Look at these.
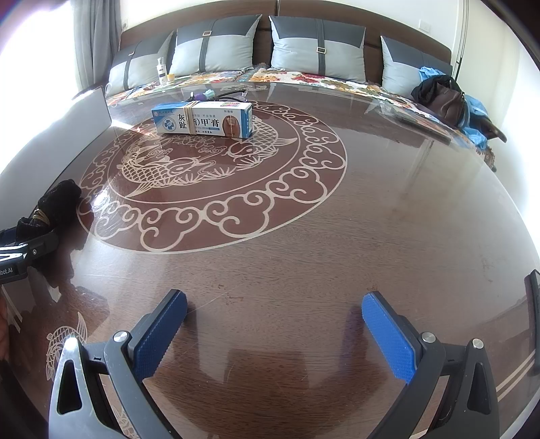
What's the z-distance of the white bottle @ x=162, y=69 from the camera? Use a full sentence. The distance between the lens and the white bottle @ x=162, y=69 is 29.2 inches.
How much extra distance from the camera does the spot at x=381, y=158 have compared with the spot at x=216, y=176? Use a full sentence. The front-to-back separation from the spot at x=216, y=176 back to the spot at x=381, y=158 is 1.5 inches.
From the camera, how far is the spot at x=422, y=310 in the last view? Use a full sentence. The distance from the camera to the spot at x=422, y=310 in the last view is 4.3 inches.
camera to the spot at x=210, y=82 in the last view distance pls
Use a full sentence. The camera is separated from the spot at x=210, y=82 in the last view by 28.2 inches.
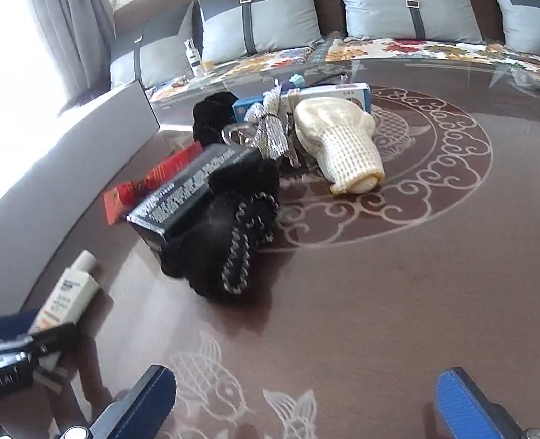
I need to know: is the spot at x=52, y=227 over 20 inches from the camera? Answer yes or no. No
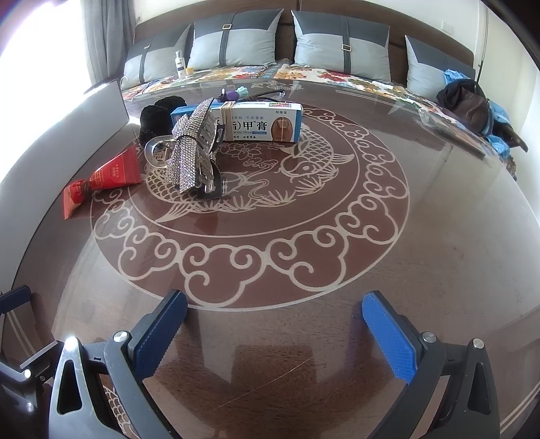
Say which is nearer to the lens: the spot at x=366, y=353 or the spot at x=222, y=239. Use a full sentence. Of the spot at x=366, y=353 and the spot at x=222, y=239, the camera is closer to the spot at x=366, y=353.
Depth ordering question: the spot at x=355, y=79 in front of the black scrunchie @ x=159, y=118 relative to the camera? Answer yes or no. No
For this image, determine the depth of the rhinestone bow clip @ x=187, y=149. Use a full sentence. The rhinestone bow clip @ x=187, y=149 lies at roughly 5.1 inches from the camera.
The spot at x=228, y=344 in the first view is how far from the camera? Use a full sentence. Seen from the camera, the spot at x=228, y=344 in the first view lies at a depth of 3.9 inches.
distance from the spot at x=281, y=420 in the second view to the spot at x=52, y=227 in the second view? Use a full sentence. The actual distance between the spot at x=281, y=420 in the second view and the spot at x=52, y=227 in the second view is close to 13.1 inches.
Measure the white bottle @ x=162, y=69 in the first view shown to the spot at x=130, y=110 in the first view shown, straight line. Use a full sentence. The actual distance between the white bottle @ x=162, y=69 in the first view shown and the spot at x=130, y=110 in the first view shown is close to 29.0 inches.
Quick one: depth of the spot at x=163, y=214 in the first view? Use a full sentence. In camera coordinates, the spot at x=163, y=214 in the first view has a depth of 6.1 inches.
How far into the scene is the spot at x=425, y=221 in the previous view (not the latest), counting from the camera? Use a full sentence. The spot at x=425, y=221 in the previous view (not the latest) lies at roughly 7.2 inches from the camera.
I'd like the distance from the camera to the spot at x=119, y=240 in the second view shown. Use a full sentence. From where the picture was taken, the spot at x=119, y=240 in the second view shown is about 10.7 inches away.
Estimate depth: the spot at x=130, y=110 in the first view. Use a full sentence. The depth of the spot at x=130, y=110 in the first view is 14.2 inches.
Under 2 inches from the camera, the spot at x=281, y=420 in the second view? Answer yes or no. No
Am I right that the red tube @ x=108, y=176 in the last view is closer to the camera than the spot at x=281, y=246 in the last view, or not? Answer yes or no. No
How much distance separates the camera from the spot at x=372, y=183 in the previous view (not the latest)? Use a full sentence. The photo places the spot at x=372, y=183 in the previous view (not the latest) at a depth of 8.2 inches.
